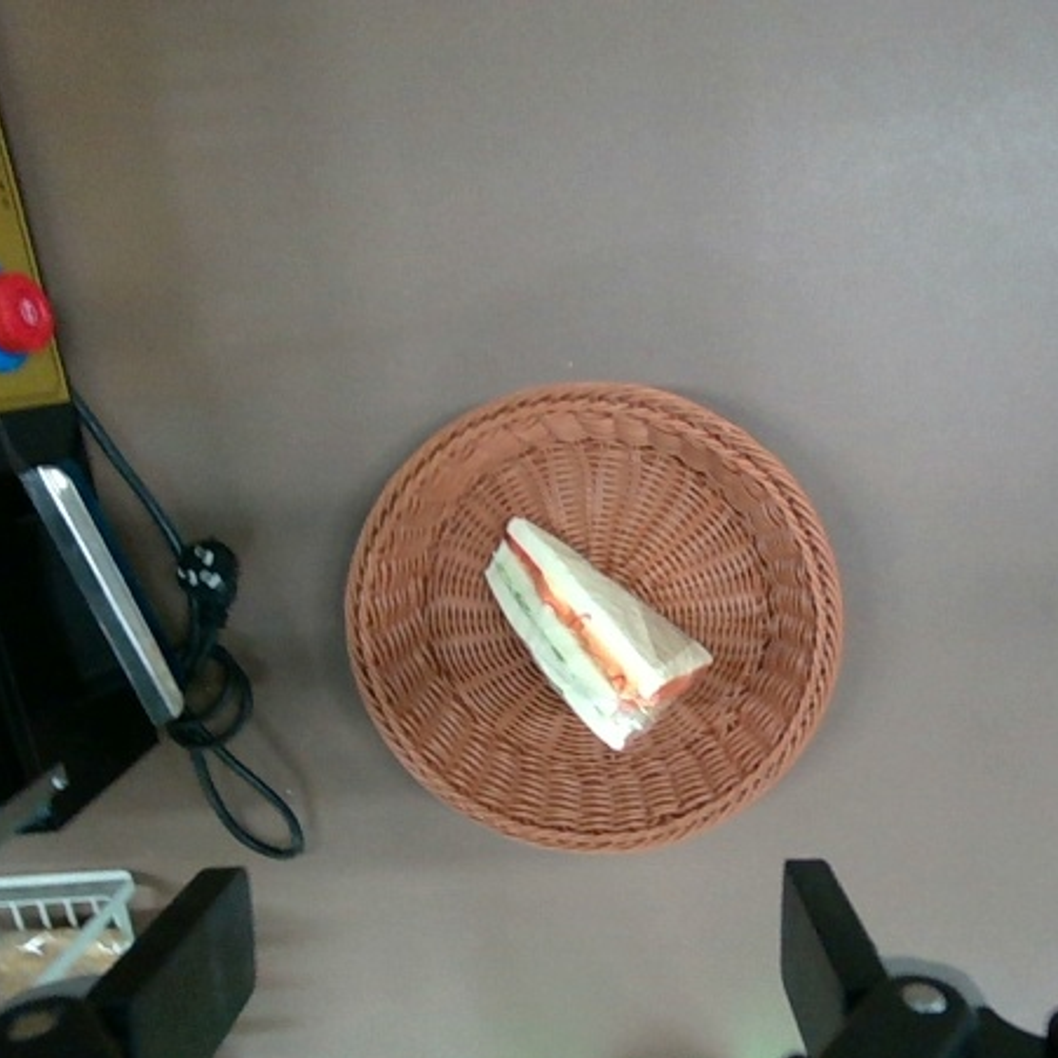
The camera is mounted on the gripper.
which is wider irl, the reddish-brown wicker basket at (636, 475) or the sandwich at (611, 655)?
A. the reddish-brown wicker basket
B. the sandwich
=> A. the reddish-brown wicker basket
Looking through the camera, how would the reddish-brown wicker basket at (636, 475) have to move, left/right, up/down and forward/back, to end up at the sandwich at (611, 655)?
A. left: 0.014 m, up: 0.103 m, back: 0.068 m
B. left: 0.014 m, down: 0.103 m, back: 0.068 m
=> B. left: 0.014 m, down: 0.103 m, back: 0.068 m
